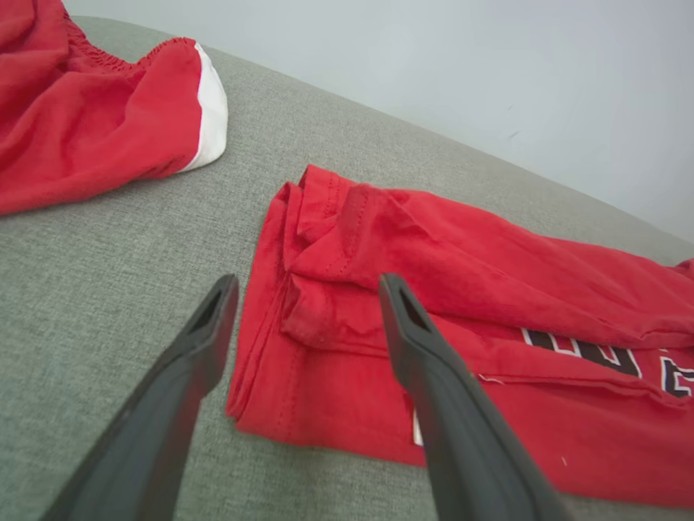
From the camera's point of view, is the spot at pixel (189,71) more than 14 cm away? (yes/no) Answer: yes
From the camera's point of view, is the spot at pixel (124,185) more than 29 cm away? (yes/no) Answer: no
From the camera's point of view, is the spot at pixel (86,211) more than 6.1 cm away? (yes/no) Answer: yes
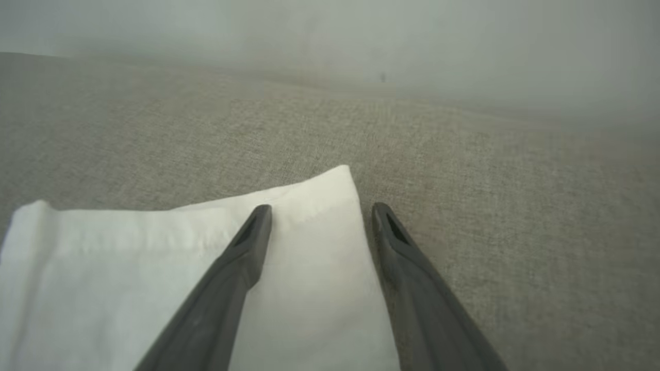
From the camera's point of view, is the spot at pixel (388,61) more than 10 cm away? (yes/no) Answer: yes
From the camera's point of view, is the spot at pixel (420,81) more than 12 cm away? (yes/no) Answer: yes
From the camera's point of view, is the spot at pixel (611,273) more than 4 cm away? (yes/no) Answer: yes
